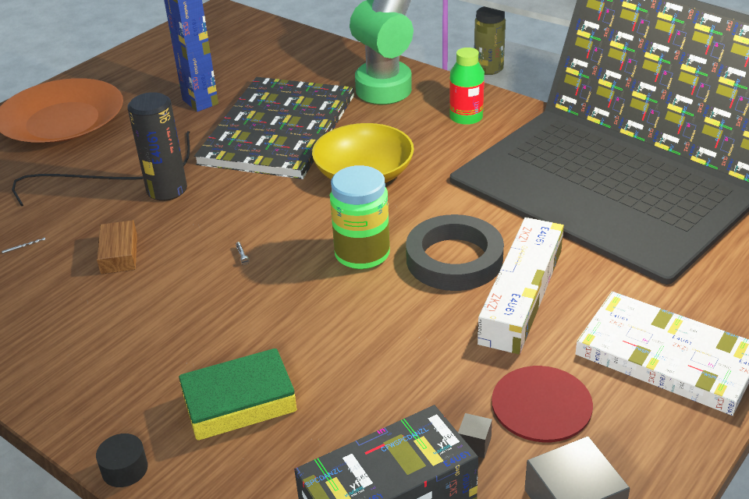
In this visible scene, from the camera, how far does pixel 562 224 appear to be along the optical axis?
3.703 feet

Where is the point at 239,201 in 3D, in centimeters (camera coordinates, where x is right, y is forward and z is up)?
(-17.3, 126.3, 6.2)

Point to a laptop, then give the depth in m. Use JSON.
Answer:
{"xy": [634, 136], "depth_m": 1.304}

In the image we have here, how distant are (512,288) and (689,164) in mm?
368

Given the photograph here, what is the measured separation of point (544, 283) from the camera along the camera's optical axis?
3.558 feet

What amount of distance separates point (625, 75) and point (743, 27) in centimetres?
16.4

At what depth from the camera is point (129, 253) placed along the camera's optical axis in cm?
114.9

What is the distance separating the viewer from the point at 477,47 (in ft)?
6.682

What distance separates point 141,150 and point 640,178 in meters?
0.629

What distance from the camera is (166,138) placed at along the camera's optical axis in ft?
3.990

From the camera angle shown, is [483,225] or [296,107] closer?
[483,225]

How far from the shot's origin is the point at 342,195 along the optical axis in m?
1.081

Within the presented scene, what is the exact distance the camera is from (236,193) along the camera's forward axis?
127.7cm

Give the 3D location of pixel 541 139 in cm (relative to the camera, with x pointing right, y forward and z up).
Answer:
(22.5, 132.6, 14.8)

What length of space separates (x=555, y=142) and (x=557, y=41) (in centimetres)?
177.9

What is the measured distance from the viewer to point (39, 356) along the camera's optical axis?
105.1 centimetres

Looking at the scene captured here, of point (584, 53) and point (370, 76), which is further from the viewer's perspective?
point (370, 76)

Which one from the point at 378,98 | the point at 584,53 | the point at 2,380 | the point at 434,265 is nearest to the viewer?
the point at 2,380

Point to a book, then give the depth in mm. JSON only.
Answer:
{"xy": [275, 127], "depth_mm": 1376}
